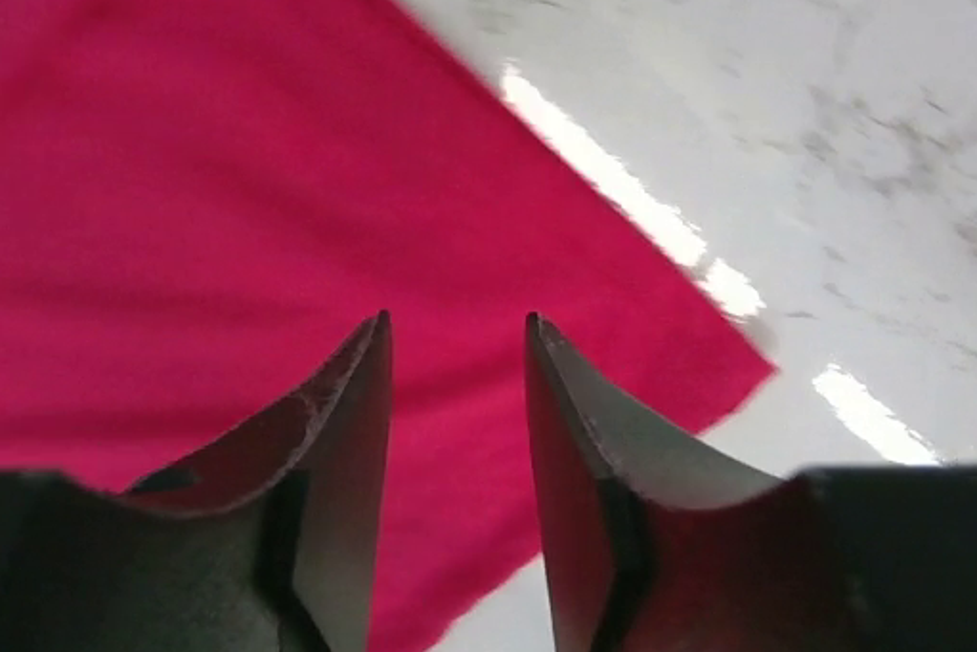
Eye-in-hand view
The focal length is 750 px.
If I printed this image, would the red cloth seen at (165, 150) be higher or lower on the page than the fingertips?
higher
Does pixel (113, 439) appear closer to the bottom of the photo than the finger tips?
yes
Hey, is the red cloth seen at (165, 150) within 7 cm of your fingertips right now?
no
